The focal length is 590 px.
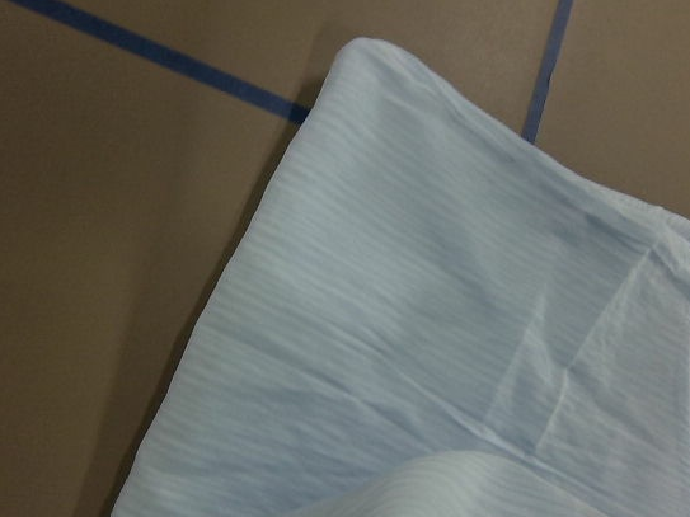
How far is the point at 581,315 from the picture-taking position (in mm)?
355

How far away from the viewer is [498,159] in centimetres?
33.8

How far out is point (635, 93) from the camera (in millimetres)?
373

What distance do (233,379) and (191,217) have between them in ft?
0.272

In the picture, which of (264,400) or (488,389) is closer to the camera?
(264,400)

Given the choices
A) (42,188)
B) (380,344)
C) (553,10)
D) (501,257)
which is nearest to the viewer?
(42,188)

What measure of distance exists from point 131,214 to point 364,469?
0.176 m

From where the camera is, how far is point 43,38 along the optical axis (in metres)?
0.280

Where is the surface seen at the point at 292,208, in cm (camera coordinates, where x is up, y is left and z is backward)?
(2.5, 2.6, -29.9)

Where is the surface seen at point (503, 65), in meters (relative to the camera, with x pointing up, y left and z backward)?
(0.113, -0.093, -0.347)

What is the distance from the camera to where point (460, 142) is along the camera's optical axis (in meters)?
0.329

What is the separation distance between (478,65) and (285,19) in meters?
0.113

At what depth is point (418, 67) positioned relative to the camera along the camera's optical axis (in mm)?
314

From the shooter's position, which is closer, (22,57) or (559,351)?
(22,57)

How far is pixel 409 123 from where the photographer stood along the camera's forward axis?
31.8cm

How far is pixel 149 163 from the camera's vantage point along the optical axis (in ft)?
0.951

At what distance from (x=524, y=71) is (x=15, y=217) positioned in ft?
0.934

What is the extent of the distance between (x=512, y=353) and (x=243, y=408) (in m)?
0.156

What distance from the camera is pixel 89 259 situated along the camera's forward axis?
28.0cm

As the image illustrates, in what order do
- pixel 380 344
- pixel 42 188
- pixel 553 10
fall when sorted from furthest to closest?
pixel 553 10 > pixel 380 344 > pixel 42 188

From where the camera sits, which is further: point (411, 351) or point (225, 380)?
point (411, 351)

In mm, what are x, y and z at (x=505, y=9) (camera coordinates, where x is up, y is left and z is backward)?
(147, -94, -350)

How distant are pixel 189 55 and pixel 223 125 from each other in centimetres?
3.8
